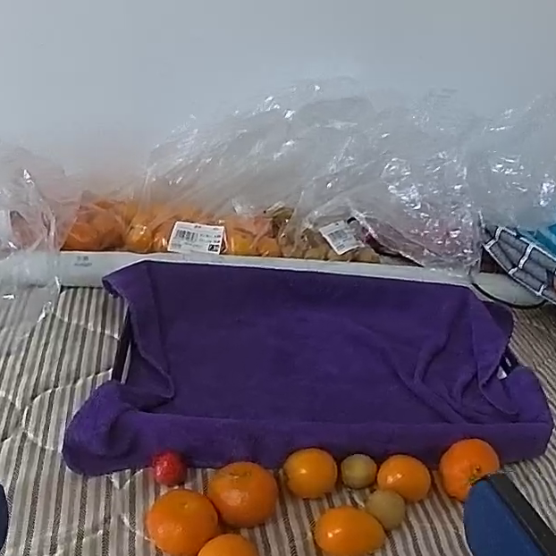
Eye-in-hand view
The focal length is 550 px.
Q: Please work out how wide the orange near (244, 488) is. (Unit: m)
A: 0.039m.
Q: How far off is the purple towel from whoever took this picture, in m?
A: 0.449m.
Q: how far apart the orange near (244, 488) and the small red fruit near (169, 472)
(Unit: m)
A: 0.052m.
